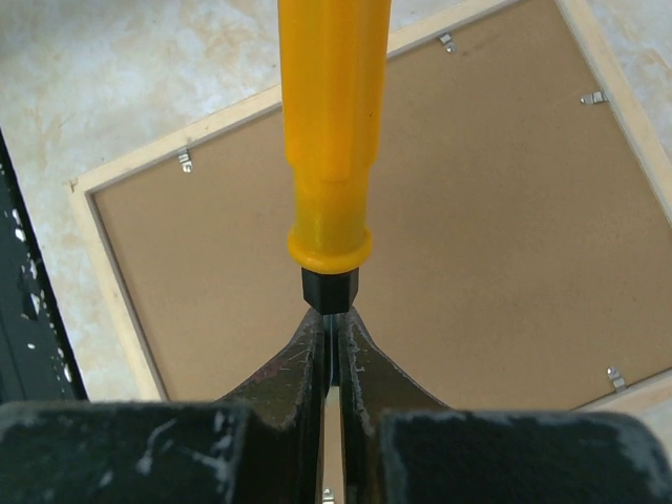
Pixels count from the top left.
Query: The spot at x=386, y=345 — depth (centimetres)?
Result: 34.5 cm
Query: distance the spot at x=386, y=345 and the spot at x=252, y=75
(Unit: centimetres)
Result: 24.9 cm
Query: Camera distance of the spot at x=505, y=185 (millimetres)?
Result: 348 mm
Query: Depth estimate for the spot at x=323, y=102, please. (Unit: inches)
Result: 2.9 in
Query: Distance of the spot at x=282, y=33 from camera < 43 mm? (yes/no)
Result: no
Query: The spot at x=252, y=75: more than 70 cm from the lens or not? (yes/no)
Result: no
